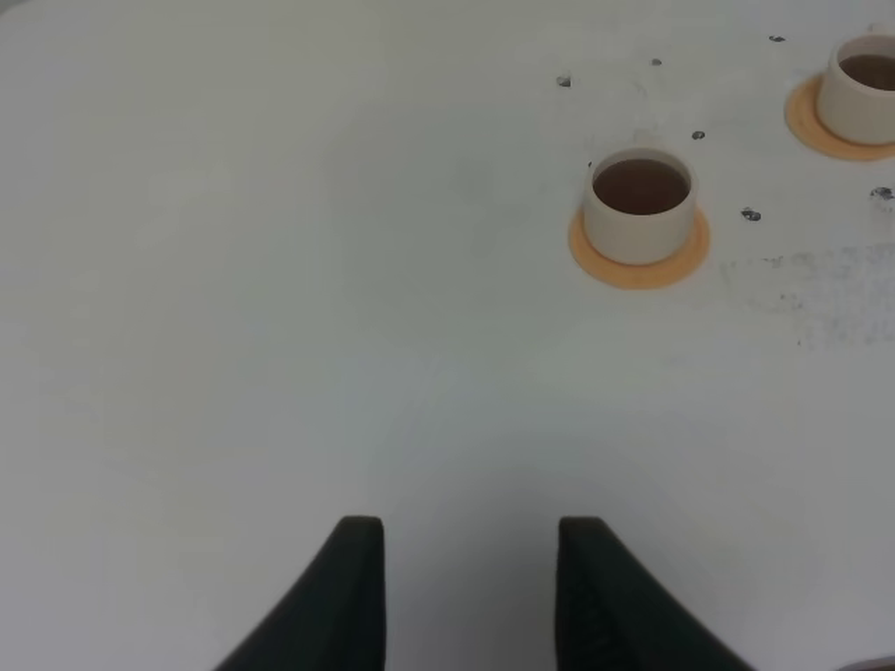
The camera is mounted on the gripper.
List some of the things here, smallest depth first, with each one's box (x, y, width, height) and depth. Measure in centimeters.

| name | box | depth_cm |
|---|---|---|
| beige cup | [583, 134, 115, 132] | 41.7 |
| round orange coaster | [569, 208, 141, 81] | 43.2 |
| beige cup | [817, 24, 78, 121] | 44.7 |
| round orange coaster | [786, 74, 109, 87] | 48.2 |

